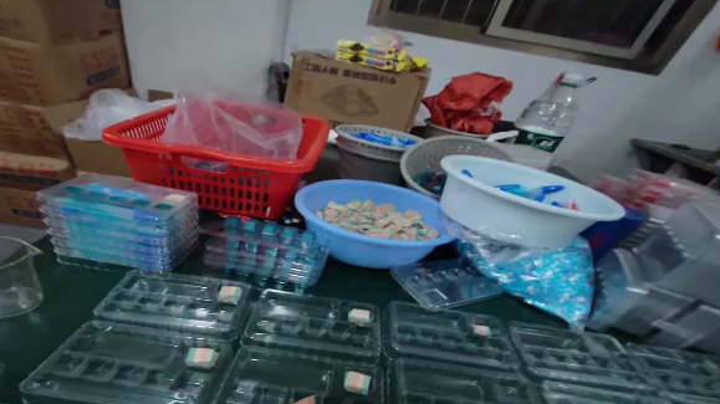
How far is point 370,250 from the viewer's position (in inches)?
22.84

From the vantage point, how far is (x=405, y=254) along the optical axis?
1.926ft

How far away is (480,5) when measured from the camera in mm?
1972

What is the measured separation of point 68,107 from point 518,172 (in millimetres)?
1385

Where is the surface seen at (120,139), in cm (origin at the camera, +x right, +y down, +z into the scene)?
(-35.8, -12.3, 59.8)

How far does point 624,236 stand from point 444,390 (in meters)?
0.559

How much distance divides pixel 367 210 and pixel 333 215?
75 millimetres

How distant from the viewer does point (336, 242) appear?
1.871 ft

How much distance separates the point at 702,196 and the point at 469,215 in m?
0.590

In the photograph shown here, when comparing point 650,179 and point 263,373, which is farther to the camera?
point 650,179

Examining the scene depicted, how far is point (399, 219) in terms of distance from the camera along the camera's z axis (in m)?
0.708

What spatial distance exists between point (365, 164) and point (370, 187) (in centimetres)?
29.9

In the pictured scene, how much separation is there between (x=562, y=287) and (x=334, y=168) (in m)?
0.610

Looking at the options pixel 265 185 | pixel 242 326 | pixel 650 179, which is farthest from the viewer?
pixel 650 179

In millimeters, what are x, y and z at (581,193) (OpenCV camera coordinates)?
(363, -12, 707)

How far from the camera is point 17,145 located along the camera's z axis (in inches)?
52.51

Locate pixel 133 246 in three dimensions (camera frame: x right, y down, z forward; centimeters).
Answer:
(-27.7, 7.1, 45.6)

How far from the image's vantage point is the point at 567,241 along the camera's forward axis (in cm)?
59.3

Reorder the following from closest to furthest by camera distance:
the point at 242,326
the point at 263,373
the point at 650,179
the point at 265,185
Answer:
the point at 263,373, the point at 242,326, the point at 265,185, the point at 650,179

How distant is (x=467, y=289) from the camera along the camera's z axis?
0.643 metres

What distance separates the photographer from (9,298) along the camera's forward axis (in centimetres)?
38.8

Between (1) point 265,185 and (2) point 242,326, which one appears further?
(1) point 265,185
